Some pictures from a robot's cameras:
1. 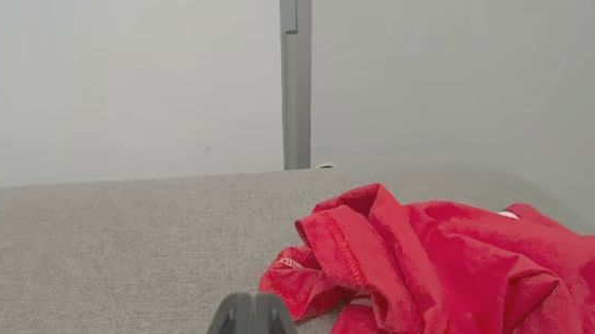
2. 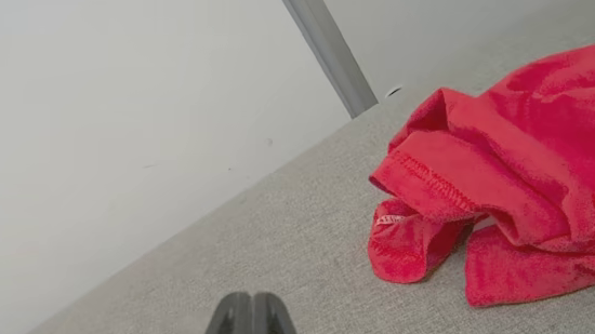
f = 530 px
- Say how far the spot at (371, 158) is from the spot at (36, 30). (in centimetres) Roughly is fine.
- 42 centimeters.
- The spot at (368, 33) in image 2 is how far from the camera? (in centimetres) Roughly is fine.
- 71 centimeters.
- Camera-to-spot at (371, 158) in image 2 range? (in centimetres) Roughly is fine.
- 39 centimeters.
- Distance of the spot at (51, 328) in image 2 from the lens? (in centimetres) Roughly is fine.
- 45 centimeters.
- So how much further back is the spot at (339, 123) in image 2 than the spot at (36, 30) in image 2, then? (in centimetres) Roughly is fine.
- 11 centimeters.
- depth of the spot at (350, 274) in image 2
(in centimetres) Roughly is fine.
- 29 centimeters.
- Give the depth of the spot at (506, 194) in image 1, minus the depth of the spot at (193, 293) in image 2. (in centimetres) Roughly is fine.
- 12 centimeters.
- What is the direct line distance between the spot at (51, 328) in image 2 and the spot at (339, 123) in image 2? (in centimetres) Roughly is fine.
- 42 centimeters.
